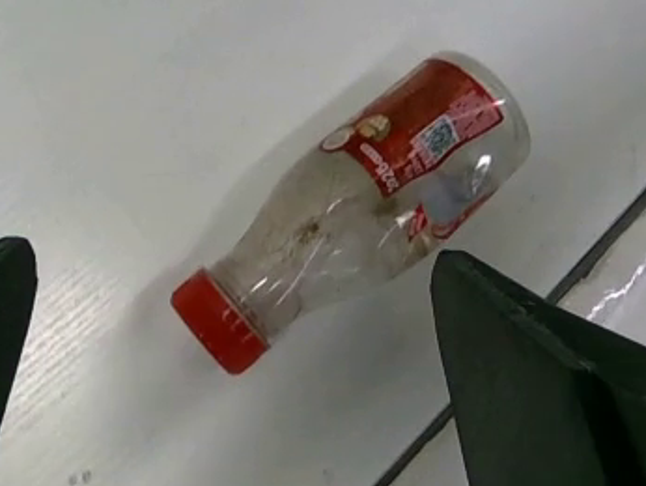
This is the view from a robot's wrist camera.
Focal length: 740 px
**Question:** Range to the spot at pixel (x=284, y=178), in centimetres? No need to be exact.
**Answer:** 28

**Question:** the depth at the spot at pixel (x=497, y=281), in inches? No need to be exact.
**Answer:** 5

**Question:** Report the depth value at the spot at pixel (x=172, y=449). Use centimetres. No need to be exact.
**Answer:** 29

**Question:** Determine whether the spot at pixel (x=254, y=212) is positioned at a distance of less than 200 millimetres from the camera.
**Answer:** Nope

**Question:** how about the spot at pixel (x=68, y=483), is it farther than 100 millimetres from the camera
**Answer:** Yep

